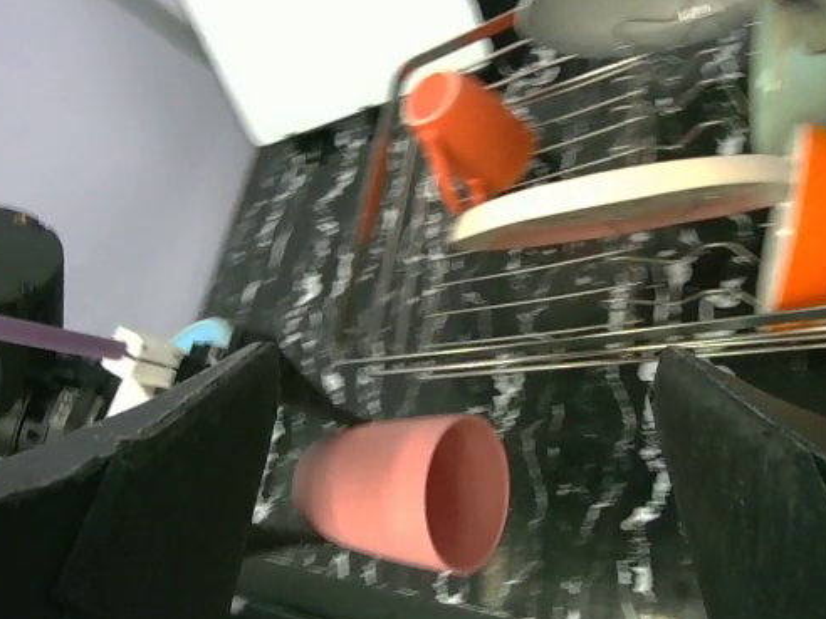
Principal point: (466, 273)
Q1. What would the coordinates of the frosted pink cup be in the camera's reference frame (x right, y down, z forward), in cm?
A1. -2.6, 10.1, 30.4

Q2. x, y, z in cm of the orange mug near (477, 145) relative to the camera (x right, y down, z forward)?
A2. 0.9, -10.9, 55.5

